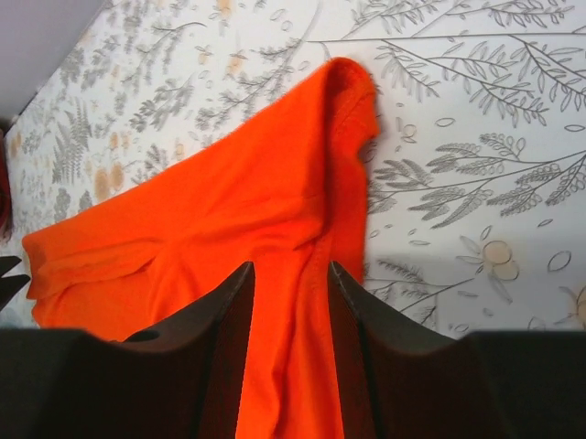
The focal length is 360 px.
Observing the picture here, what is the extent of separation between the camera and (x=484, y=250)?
0.15m

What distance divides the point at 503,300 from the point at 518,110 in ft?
0.26

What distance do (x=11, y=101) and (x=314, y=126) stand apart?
652 mm

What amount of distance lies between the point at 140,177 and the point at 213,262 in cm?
14.2

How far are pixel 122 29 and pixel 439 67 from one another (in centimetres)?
33.0

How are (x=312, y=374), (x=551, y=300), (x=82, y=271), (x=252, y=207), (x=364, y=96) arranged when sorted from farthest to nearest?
1. (x=82, y=271)
2. (x=252, y=207)
3. (x=312, y=374)
4. (x=364, y=96)
5. (x=551, y=300)

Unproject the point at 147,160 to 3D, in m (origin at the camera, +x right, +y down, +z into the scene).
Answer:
(-0.135, -0.059, 0.332)

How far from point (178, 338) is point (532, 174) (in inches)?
5.59

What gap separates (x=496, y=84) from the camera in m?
0.15

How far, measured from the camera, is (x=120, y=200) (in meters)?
0.34

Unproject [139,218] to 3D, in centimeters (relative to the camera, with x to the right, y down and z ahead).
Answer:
(-13.8, -0.5, 32.2)

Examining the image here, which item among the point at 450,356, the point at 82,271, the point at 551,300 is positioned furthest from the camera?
the point at 82,271

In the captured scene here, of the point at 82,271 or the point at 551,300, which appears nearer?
the point at 551,300

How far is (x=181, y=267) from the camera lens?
27.9cm

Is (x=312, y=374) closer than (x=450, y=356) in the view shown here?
No

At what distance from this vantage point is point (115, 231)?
35.5 cm

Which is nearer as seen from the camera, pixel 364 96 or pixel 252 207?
pixel 364 96

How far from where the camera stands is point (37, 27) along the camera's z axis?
0.42m

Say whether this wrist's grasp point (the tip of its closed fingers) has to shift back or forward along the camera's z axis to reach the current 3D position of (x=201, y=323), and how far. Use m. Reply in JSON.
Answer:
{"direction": "back", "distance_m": 0.065}

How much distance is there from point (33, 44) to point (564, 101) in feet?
1.86

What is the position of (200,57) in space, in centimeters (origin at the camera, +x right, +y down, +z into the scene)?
(-7.1, -12.7, 27.3)

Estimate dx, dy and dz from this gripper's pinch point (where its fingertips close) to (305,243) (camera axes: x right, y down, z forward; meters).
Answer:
(0.008, -0.008, 0.055)

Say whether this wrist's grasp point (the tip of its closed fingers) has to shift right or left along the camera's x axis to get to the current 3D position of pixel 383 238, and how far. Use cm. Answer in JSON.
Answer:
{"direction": "right", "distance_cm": 4.7}

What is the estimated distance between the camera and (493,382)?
0.03 meters

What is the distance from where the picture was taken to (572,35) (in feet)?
0.43

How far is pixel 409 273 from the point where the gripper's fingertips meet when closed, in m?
0.06

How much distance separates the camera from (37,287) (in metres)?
0.54
